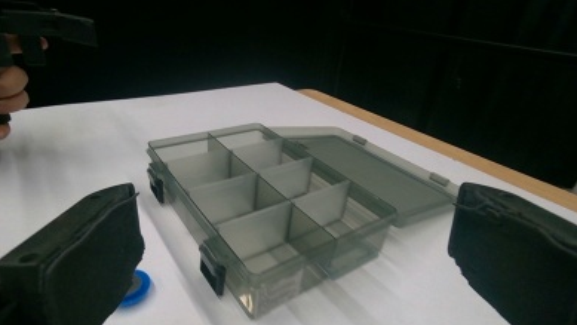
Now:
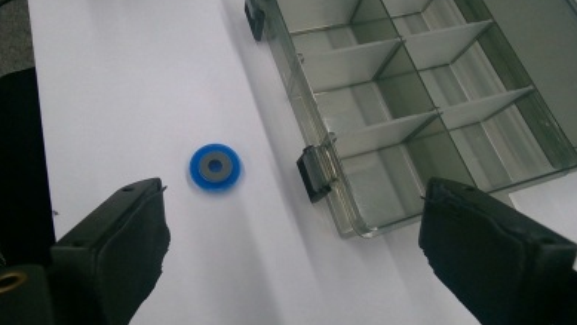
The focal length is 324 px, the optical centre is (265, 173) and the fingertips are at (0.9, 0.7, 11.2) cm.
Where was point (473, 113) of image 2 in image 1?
[325, 207]
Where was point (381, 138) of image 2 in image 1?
[263, 235]
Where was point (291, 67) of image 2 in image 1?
[186, 206]
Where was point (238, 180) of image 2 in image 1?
[149, 295]
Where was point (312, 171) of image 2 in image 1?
[209, 261]
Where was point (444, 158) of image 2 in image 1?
[317, 239]
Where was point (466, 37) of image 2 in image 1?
[304, 171]
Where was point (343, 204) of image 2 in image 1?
[236, 270]
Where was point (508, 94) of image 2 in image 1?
[335, 186]
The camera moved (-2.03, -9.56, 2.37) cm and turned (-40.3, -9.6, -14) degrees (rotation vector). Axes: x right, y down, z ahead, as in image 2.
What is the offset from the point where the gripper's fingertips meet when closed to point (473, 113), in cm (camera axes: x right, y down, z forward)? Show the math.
In image 1: (325, 207)
Lens distortion: small
With the camera's turn undone = (325, 207) rotated by (40.3, 9.6, 14) degrees = (423, -23)
Shift in y = -23 - 113 = -136 px
Pixels from centre = -23 - 173 = -196 px
Depth = (focal length * move down - pixels from centre * move ahead) / shift = (324 * (-9.56) - (-196) * 2.37) / (-136) = (-3097.44 - (-464.52)) / (-136) = -2632.92 / (-136) = 19.4 cm
Right of the camera ~ 12.7 cm
Down from the camera ~ -3.6 cm
Offset = (right, down, depth) - fingertips = (12.7, -3.6, 19.4) - (0.9, 0.7, 11.2) = (11.8, -4.3, 8.2) cm
Between the fingers? no
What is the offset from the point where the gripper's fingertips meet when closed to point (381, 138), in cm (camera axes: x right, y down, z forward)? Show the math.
In image 1: (263, 235)
Lens distortion: small
With the camera's turn undone = (263, 235) rotated by (40.3, 9.6, 14) degrees = (337, -4)
Shift in y = -4 - 138 = -142 px
Pixels from centre = -4 - 173 = -177 px
Depth = (focal length * move down - pixels from centre * move ahead) / shift = (324 * (-9.56) - (-177) * 2.37) / (-142) = (-3097.44 - (-419.49)) / (-142) = -2677.95 / (-142) = 18.9 cm
Right of the camera = (x - centre x) * depth / focal length = (381 - 265) * 18.9 / 324 = 6.8 cm
Down from the camera = (y - centre y) * depth / focal length = (138 - 173) * 18.9 / 324 = -2.0 cm
Offset = (right, down, depth) - fingertips = (6.8, -2.0, 18.9) - (0.9, 0.7, 11.2) = (5.9, -2.7, 7.7) cm
Between the fingers? no
